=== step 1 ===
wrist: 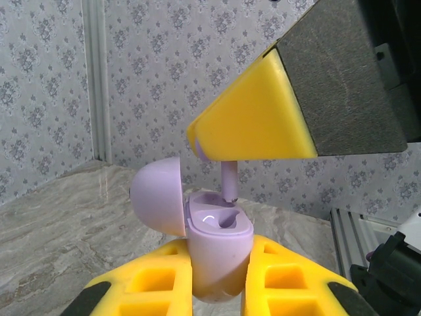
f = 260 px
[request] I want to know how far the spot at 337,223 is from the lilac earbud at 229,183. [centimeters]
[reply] Approximately 63.9 cm.
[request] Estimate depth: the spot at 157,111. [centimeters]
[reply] Approximately 76.1 cm.
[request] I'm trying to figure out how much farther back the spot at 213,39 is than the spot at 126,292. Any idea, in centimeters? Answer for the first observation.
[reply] Approximately 58.6 cm.
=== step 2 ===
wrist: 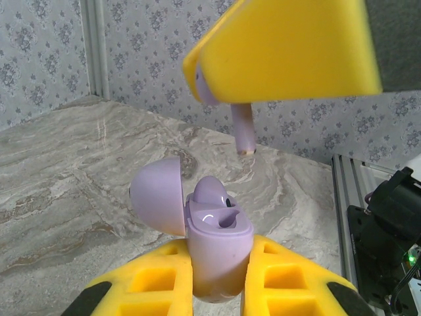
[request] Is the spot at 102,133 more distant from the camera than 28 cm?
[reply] Yes.
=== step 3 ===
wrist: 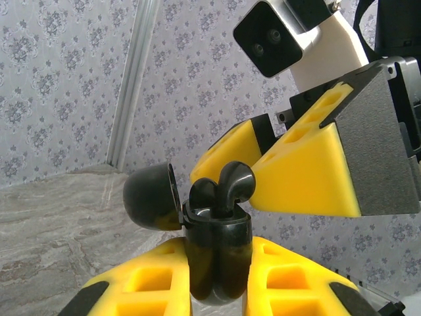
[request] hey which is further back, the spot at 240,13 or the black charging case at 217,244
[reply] The spot at 240,13.
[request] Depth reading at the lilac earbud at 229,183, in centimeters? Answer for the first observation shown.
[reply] Approximately 9.8 cm.
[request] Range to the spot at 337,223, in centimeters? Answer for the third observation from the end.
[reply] Approximately 64.0 cm.
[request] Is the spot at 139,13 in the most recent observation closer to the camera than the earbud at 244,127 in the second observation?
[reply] No.
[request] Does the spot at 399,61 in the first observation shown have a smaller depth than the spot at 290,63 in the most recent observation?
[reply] Yes.
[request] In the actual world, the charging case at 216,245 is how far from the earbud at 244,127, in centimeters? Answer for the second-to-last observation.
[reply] Approximately 3.4 cm.
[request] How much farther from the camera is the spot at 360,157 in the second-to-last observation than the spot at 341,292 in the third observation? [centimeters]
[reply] 61.0 cm.
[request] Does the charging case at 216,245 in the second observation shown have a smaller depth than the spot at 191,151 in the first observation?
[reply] Yes.
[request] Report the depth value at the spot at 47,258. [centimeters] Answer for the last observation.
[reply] Approximately 42.6 cm.
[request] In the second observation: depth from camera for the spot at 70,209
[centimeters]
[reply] Approximately 40.3 cm.
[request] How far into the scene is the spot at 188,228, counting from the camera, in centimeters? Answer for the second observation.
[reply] Approximately 7.7 cm.
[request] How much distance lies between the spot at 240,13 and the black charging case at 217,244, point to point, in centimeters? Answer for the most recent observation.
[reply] Approximately 70.8 cm.
